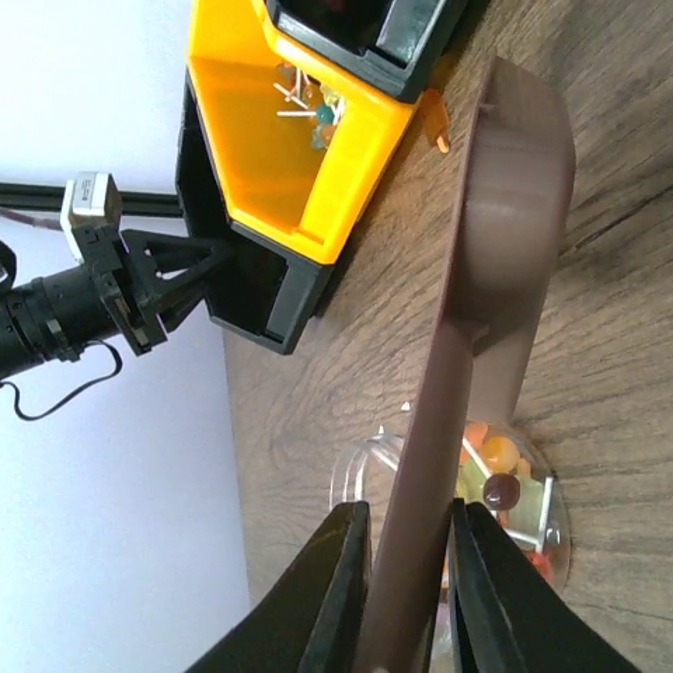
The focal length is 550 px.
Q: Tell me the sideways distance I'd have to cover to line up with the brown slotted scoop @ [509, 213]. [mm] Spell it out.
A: twenty millimetres to the right
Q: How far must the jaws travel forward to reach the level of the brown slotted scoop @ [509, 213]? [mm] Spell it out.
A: forty-one millimetres
